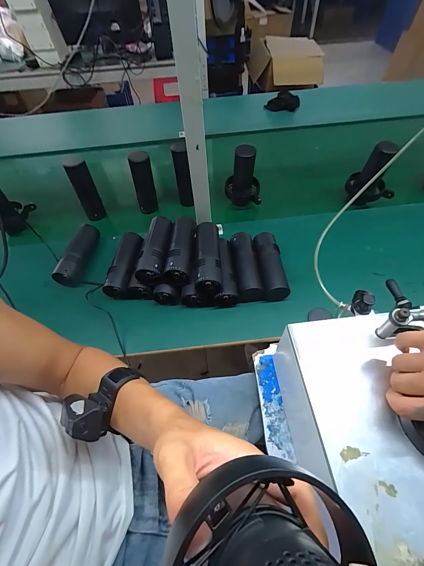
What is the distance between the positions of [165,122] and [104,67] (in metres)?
0.970

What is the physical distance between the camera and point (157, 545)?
0.360m

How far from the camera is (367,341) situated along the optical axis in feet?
1.249

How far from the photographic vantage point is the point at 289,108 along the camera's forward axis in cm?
113.0

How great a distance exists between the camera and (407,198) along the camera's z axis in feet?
2.658

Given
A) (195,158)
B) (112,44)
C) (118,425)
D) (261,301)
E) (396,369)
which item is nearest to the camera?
(118,425)

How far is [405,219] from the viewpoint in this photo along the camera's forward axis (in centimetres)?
70.9

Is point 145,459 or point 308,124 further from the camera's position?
point 308,124

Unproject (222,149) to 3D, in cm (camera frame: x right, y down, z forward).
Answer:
(4.7, -58.0, 114.3)

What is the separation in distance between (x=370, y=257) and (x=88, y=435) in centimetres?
67.4

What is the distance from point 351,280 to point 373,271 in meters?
0.061

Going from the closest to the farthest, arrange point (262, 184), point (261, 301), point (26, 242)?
point (261, 301), point (26, 242), point (262, 184)

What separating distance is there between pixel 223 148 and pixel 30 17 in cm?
138.7

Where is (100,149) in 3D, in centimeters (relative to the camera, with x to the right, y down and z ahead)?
(-45.7, -55.0, 108.1)

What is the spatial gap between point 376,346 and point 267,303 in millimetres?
244

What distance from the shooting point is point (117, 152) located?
1066 millimetres

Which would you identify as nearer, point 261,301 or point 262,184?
point 261,301

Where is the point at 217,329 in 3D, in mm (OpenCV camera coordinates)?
(11, 99, 561)

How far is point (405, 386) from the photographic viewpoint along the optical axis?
0.303 m

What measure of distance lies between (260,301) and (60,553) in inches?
18.75

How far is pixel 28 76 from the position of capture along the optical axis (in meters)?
1.635

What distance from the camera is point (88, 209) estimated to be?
29.89 inches

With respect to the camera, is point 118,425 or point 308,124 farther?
point 308,124
